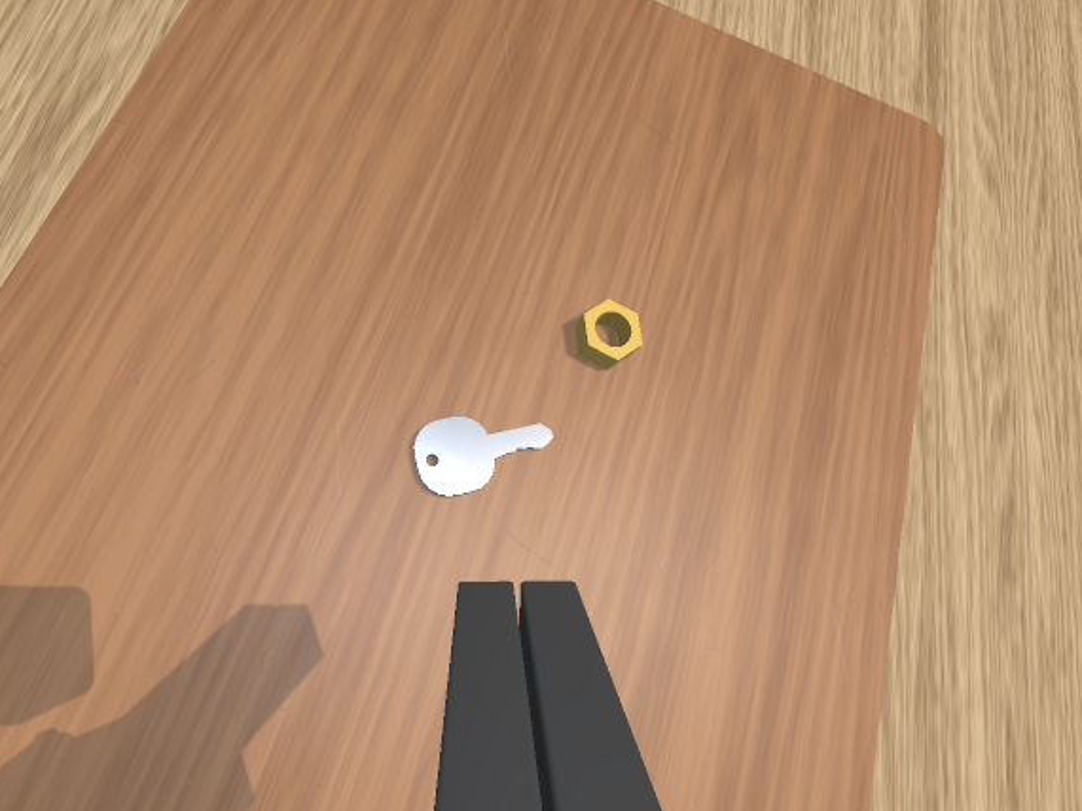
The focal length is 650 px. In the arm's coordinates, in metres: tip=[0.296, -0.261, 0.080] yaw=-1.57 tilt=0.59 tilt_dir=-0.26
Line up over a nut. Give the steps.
Nut: at (618, 324)
Going straight down, the gripper lands at: (438, 618)
Offset right in the picture ≈ 0.061 m
Offset up in the picture ≈ 0.097 m
Picture right, in the arm's axes = (cos(yaw), sin(yaw)) = (cos(-1.57), sin(-1.57)) = (0.001, -1.000)
Picture up, in the arm's axes = (-sin(yaw), cos(yaw)) = (1.000, 0.001)
Move = offset right * picture right + offset up * picture up = 0.061 * (0.001, -1.000) + 0.097 * (1.000, 0.001) = (0.097, -0.061) m
Goal = tip + move = (0.296, -0.261) + (0.097, -0.061) = (0.393, -0.322) m
Distance to move = sqrt(0.097^2 + (-0.061)^2) = 0.115 m
Lined up already (within 0.02 m)? 0.115 >= 0.02, so no
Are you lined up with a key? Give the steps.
Key: at (468, 453)
Going straight down, the gripper lands at: (438, 618)
Offset right in the picture ≈ 0.008 m
Offset up in the picture ≈ 0.050 m
Picture right, in the arm's axes = (cos(yaw), sin(yaw)) = (cos(-1.57), sin(-1.57)) = (0.001, -1.000)
Picture up, in the arm's axes = (-sin(yaw), cos(yaw)) = (1.000, 0.001)
Move = offset right * picture right + offset up * picture up = 0.008 * (0.001, -1.000) + 0.050 * (1.000, 0.001) = (0.050, -0.008) m
Goal = tip + move = (0.296, -0.261) + (0.050, -0.008) = (0.346, -0.269) m
Distance to move = sqrt(0.050^2 + (-0.008)^2) = 0.051 m
Lined up (within 0.02 m)? 0.051 >= 0.02, so no
